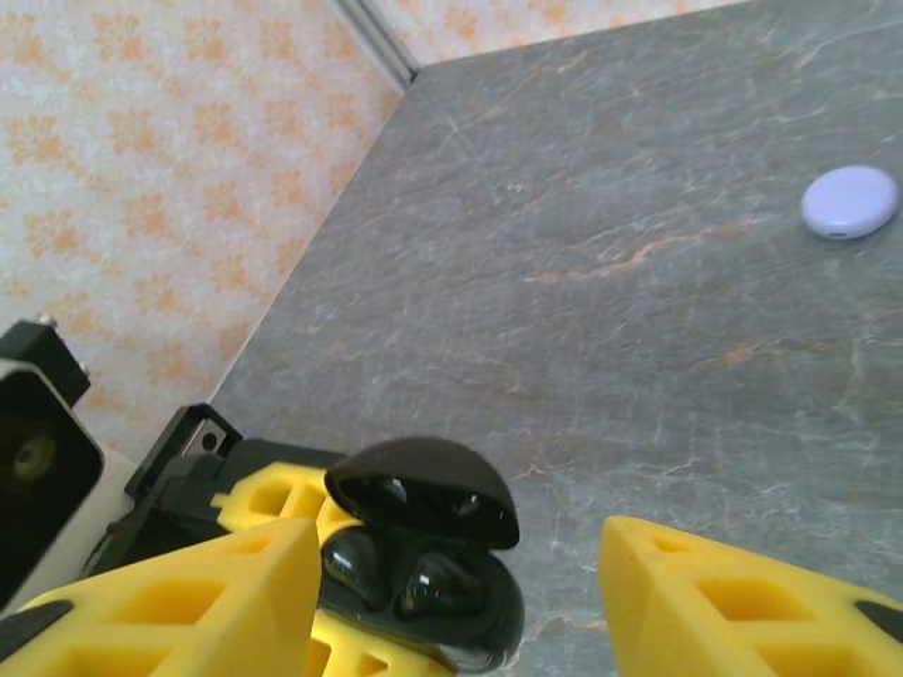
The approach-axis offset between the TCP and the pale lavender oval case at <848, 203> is 0.26 m.
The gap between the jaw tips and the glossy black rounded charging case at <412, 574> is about 0.03 m.
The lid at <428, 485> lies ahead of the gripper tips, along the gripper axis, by 0.02 m.
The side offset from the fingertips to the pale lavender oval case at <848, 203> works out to 0.24 m right.
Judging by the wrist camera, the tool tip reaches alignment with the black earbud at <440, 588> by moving down.
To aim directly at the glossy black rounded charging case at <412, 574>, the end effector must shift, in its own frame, down.
